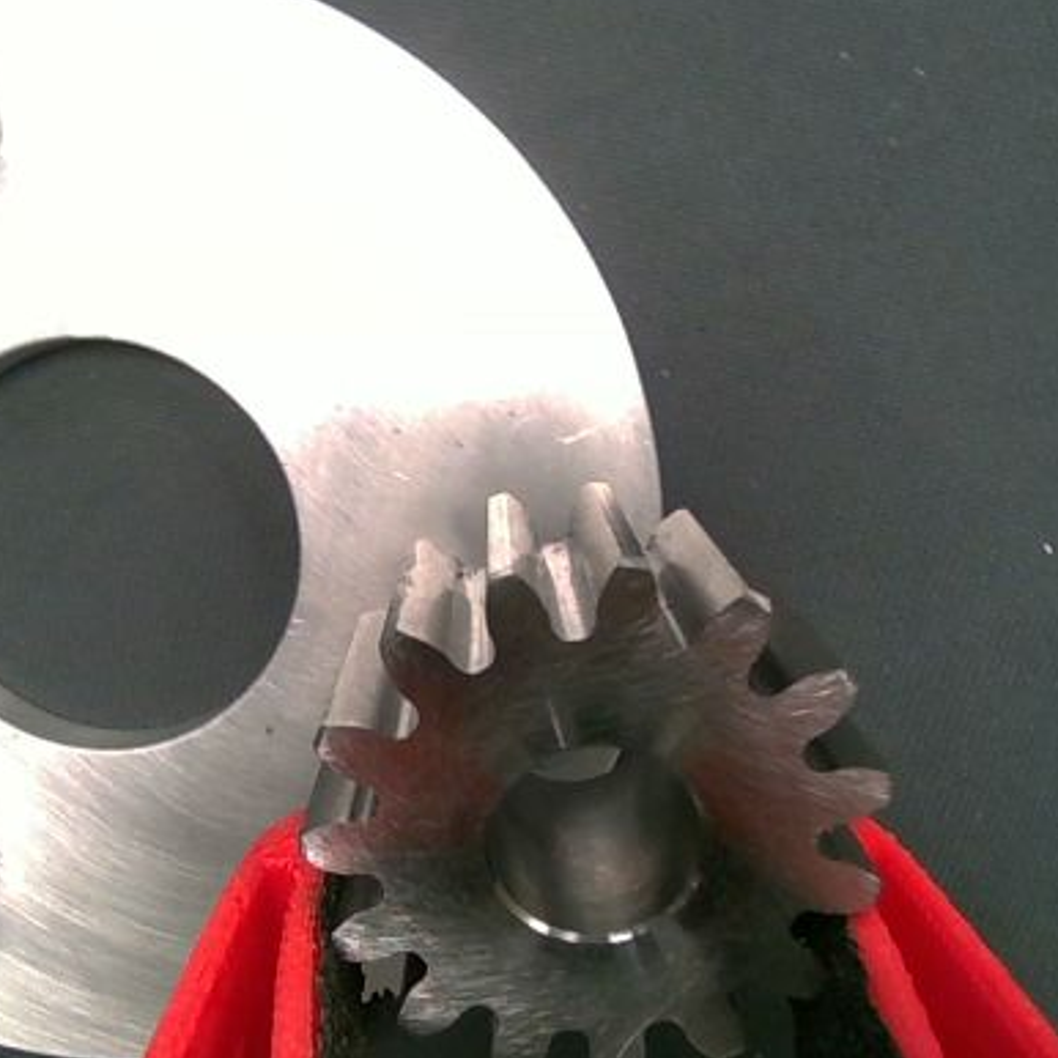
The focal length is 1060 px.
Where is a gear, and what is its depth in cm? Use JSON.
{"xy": [593, 826], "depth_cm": 7.8}
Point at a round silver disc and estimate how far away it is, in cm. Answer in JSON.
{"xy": [234, 185], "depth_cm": 12.2}
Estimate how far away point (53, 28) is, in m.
0.12
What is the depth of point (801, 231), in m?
0.13
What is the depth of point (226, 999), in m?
0.07
